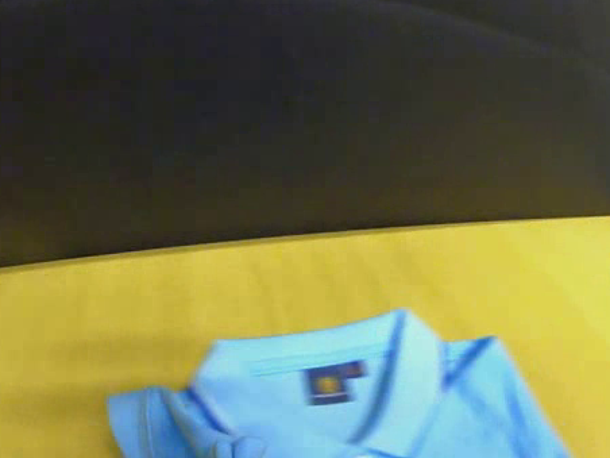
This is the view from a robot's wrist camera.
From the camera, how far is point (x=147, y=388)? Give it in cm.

Estimated at 22.5 cm.

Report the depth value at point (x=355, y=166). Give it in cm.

That's 32.9 cm.

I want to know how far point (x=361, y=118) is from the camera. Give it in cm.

Close to 29.2 cm.

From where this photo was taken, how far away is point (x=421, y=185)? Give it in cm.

The depth is 36.4 cm.

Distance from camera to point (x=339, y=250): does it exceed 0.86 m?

No

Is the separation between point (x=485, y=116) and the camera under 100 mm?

No

